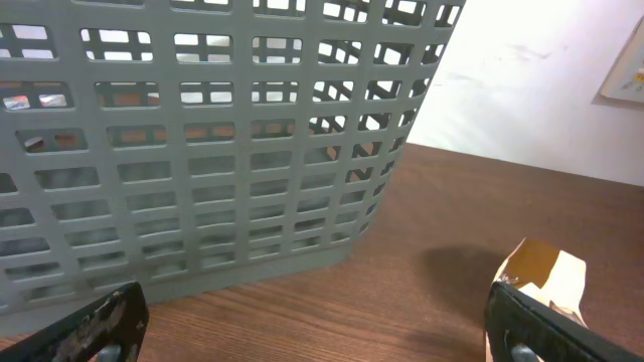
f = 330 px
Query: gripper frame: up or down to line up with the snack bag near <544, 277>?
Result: Down.
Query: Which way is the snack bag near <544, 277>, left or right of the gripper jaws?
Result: Right.
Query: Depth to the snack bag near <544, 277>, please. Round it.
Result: 31 cm.
